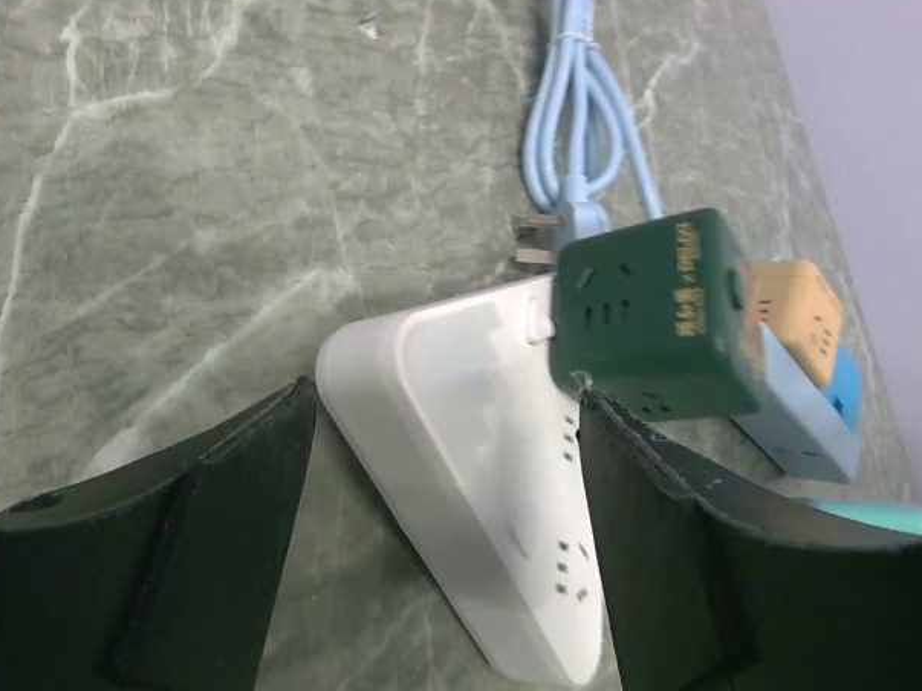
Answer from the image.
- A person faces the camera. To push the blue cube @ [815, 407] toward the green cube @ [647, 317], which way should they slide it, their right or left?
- right
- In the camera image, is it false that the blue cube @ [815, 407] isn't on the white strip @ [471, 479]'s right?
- yes
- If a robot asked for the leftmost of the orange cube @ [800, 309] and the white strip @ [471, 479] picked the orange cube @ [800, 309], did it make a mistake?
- yes
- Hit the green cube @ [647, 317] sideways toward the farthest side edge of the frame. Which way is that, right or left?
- left
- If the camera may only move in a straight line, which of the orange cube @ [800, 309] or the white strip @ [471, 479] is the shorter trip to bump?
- the white strip
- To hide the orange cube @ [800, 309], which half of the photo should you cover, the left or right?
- right
